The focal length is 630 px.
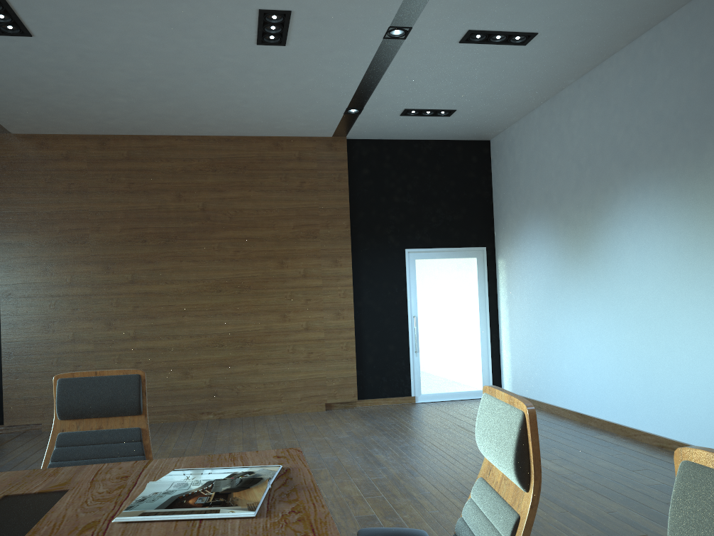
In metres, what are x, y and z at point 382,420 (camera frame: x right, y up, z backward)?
(0.30, -1.83, -7.47)

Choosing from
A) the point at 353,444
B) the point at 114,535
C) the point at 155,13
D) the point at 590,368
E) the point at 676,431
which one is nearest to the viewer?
the point at 114,535

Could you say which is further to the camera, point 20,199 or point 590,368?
point 20,199

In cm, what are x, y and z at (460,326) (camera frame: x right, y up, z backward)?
(148, -84, -895)

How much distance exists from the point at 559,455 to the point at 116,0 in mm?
5111

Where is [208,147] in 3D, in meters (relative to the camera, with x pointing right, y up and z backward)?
(-1.96, 1.58, -8.36)

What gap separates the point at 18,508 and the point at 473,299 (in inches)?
301

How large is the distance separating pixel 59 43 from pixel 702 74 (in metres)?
5.29

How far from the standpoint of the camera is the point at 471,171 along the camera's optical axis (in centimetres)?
912

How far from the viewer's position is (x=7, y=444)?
22.8 feet

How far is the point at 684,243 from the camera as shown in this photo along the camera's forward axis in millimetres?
5255

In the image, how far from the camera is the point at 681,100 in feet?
17.3

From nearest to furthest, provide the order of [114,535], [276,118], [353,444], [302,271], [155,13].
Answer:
1. [114,535]
2. [155,13]
3. [353,444]
4. [276,118]
5. [302,271]

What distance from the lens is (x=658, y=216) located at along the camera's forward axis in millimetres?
5579

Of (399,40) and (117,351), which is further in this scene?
(117,351)

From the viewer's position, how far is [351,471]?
16.9ft

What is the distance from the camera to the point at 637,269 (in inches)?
231

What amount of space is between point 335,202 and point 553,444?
4327mm

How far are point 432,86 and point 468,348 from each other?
382cm

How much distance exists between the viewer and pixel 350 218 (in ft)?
28.7

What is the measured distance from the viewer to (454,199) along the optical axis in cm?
904

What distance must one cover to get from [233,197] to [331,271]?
1.62 m

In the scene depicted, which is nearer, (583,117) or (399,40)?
(399,40)
